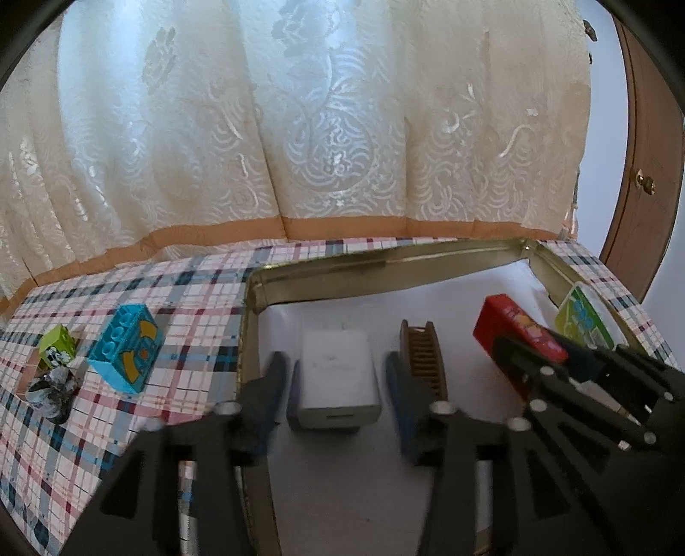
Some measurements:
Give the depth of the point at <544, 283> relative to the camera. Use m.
0.215 m
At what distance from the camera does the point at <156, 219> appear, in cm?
28.6 cm
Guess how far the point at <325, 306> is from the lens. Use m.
0.207 m
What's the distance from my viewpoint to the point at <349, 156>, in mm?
244 mm
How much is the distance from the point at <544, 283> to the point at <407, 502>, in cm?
25.0 cm
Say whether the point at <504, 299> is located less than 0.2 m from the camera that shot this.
Yep
